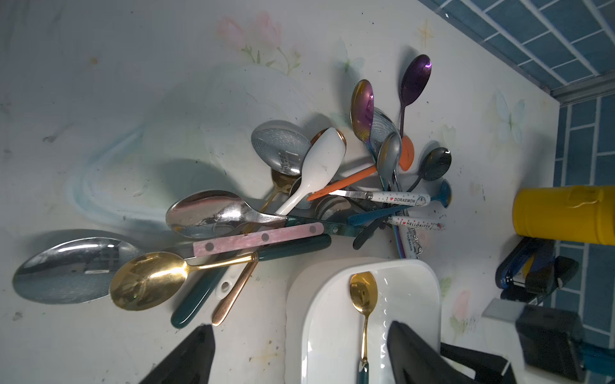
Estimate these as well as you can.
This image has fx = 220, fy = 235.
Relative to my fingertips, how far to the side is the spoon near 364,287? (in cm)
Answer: Laterally, the spoon near 364,287 lies away from the gripper tips by 7.0 centimetres to the right.
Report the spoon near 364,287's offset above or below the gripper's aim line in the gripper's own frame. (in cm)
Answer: In the tool frame, the vertical correction needed to align with the spoon near 364,287 is 10.6 centimetres down.
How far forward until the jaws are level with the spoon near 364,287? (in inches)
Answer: Ignoring sideways offset, the spoon near 364,287 is ahead of the fingertips along the gripper's axis by 4.5 inches.
